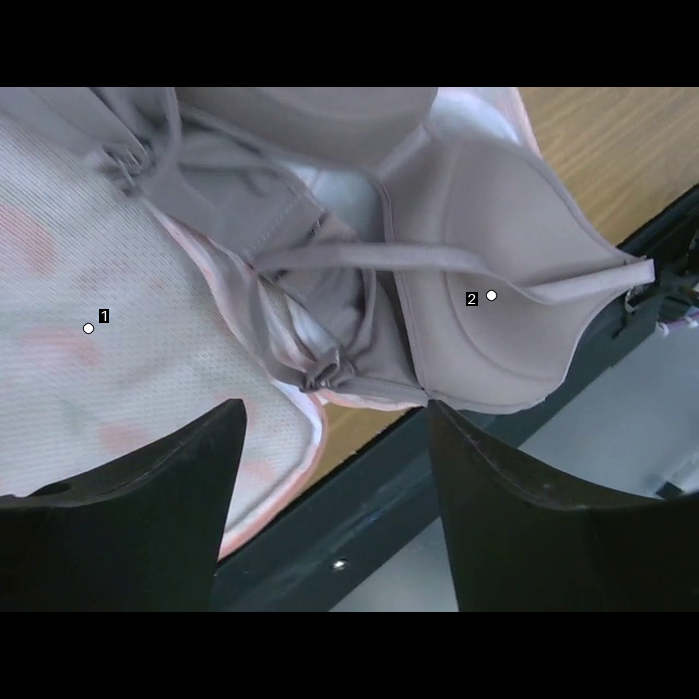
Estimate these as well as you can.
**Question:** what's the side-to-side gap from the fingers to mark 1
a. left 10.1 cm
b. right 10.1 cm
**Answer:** a. left 10.1 cm

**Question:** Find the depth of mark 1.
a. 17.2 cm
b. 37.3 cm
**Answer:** a. 17.2 cm

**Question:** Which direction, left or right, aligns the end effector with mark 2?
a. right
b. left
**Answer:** a. right

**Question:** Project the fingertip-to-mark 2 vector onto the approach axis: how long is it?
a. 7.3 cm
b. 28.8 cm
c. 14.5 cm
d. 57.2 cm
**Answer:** a. 7.3 cm

